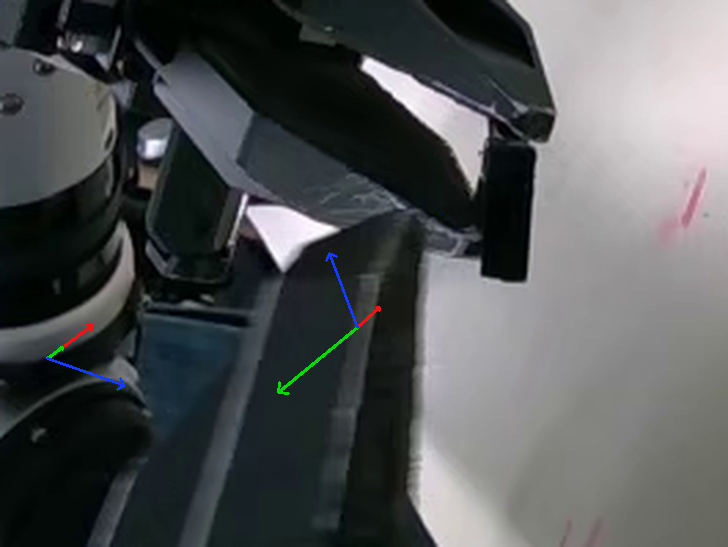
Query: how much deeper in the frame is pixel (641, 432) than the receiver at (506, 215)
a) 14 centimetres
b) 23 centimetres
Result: a) 14 centimetres
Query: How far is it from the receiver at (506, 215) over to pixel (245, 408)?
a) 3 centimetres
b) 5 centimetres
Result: b) 5 centimetres
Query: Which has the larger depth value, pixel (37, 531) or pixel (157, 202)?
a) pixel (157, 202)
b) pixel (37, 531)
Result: b) pixel (37, 531)
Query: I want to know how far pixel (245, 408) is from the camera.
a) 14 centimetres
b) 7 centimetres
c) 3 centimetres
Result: b) 7 centimetres
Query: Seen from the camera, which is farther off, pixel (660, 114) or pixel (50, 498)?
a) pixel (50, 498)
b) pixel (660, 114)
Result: a) pixel (50, 498)
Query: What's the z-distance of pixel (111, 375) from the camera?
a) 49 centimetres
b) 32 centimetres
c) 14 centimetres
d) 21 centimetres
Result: b) 32 centimetres
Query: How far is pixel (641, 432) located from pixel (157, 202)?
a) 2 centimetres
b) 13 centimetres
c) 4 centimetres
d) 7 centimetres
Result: b) 13 centimetres
